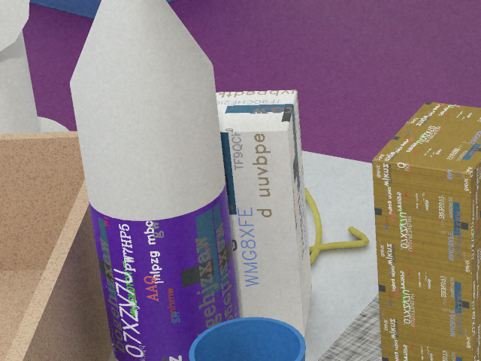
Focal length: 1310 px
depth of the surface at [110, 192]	79cm
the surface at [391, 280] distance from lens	85cm
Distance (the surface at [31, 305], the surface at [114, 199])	8cm
